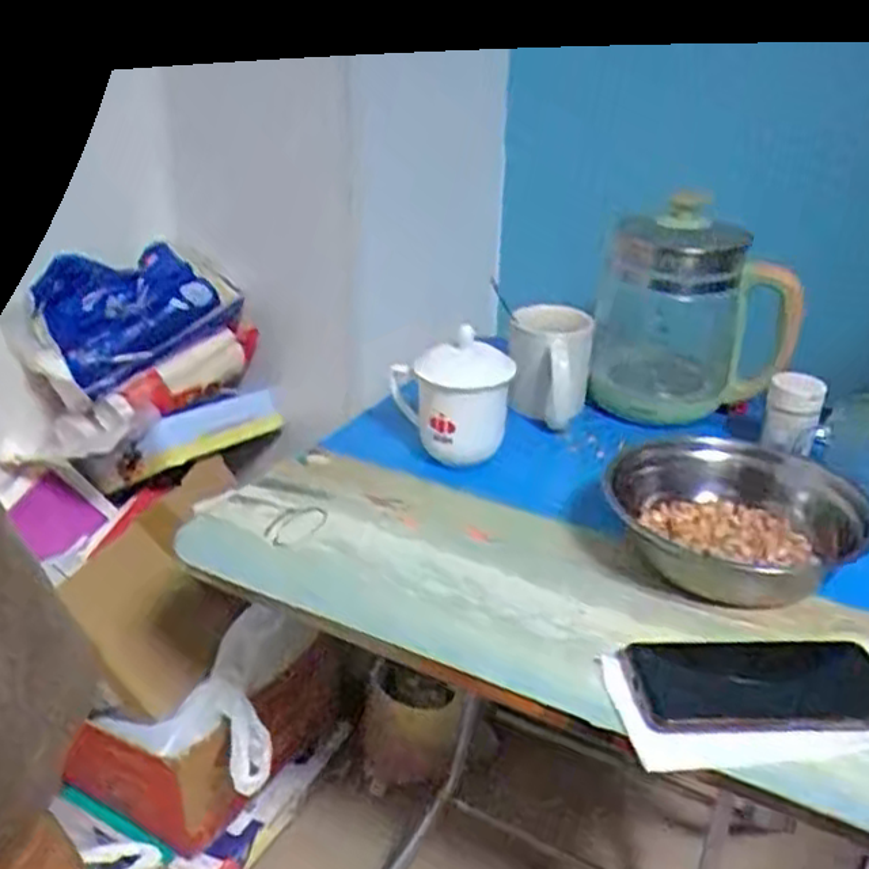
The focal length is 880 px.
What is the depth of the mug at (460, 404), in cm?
78.0
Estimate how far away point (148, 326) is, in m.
0.927
